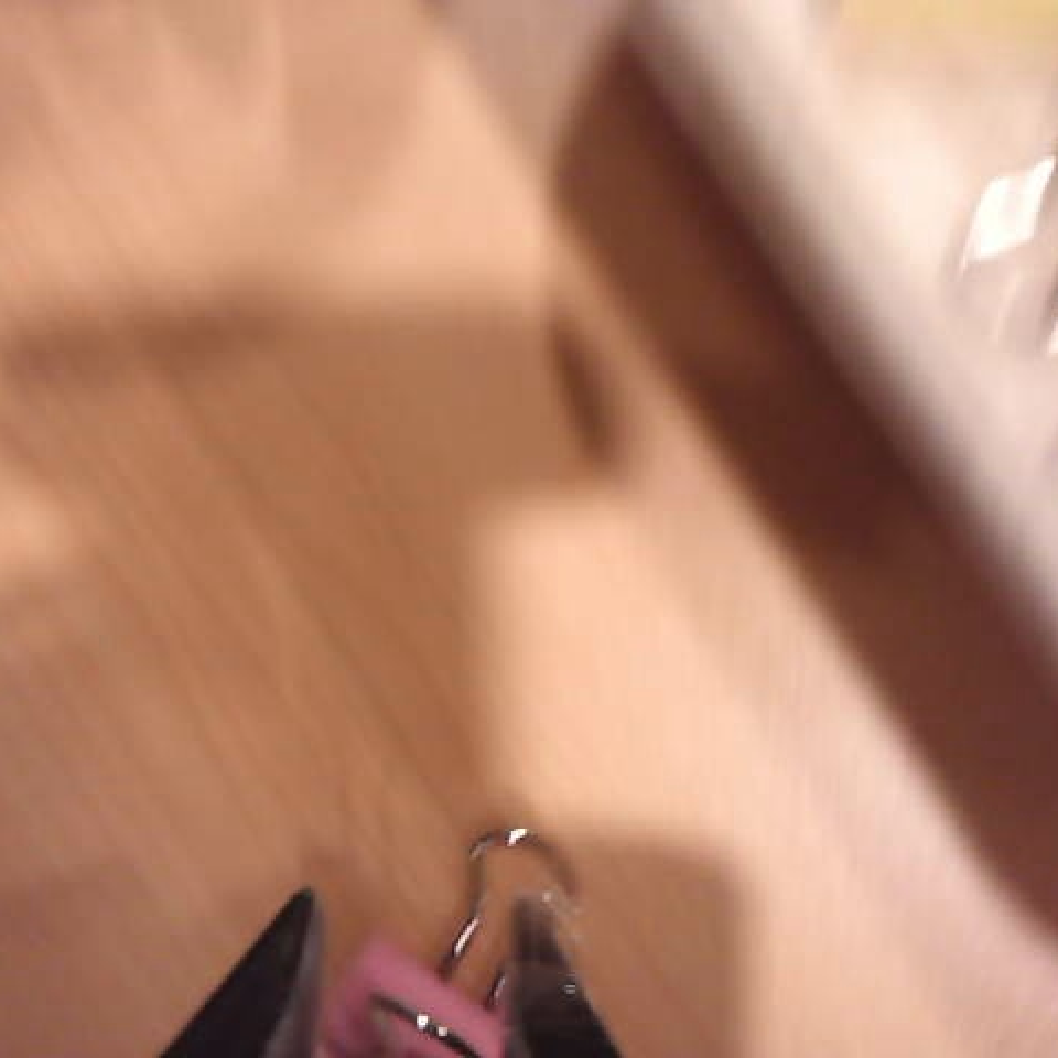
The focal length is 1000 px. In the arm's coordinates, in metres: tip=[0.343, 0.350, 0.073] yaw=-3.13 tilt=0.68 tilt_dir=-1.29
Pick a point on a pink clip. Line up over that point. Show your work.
Pink clip: pixel (389, 1023)
Spot straight below the gripper: (479, 851)
Gap right in the picture ≈ -0.011 m
Gap up in the picture ≈ -0.022 m
Picture right, in the arm's axes = (cos(yaw), sin(yaw)) = (cos(-3.13), sin(-3.13)) = (-1.000, -0.012)
Picture up, in the arm's axes = (-sin(yaw), cos(yaw)) = (0.012, -1.000)
Move = gap right · picture right + gap up · picture up = -0.011 · (-1.000, -0.012) + (-0.022) · (0.012, -1.000) = (0.011, 0.022) m
Goal = tip + move = (0.343, 0.350) + (0.011, 0.022) = (0.354, 0.372) m
Length of the move = √(0.011² + 0.022²) = 0.025 m
Lined up to begin with (within 0.02 m)? 0.025 ≥ 0.02, so no
